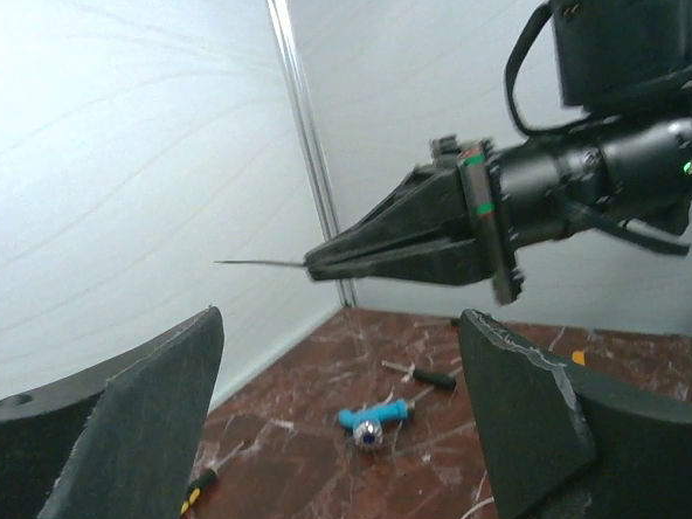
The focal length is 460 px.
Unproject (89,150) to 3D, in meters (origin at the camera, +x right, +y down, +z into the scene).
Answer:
(-0.356, -0.151, 0.626)

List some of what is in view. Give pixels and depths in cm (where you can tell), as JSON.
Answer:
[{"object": "zip tie", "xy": [258, 262]}, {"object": "black-handled screwdriver", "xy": [436, 379], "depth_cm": 68.4}]

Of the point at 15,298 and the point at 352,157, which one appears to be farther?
the point at 352,157

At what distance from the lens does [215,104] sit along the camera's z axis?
795 millimetres

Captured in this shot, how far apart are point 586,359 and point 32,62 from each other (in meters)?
0.848

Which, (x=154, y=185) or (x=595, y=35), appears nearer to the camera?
(x=595, y=35)

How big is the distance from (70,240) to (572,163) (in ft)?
2.022

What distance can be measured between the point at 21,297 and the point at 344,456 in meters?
0.456

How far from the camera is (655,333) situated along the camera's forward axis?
713 millimetres

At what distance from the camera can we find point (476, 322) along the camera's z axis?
13.1 cm

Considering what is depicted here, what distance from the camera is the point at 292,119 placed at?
3.118ft

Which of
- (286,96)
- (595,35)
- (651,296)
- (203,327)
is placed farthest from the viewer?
(286,96)

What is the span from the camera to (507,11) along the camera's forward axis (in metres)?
0.680

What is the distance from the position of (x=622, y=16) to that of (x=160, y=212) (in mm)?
659

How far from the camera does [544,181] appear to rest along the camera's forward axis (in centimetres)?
23.1

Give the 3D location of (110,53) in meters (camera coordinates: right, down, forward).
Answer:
(-0.336, -0.295, 0.645)

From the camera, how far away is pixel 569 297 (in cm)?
77.4

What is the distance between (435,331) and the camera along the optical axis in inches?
33.17
